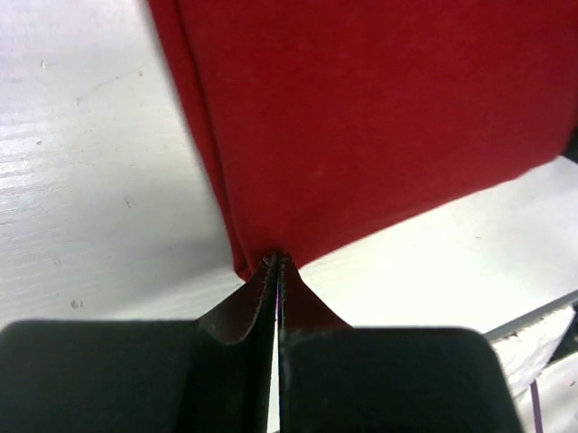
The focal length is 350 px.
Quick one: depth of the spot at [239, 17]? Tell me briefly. 11.1 centimeters, roughly.
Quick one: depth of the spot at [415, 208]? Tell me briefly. 19.2 centimeters, roughly.
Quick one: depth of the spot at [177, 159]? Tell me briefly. 12.7 centimeters, roughly.
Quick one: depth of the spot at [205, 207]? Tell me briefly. 14.0 centimeters, roughly.
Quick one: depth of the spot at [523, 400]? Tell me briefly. 42.8 centimeters, roughly.
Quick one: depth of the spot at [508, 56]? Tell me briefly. 16.8 centimeters, roughly.
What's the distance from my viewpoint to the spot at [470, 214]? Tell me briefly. Close to 21.8 centimeters.
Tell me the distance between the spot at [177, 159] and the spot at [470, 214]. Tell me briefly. roughly 17.8 centimeters
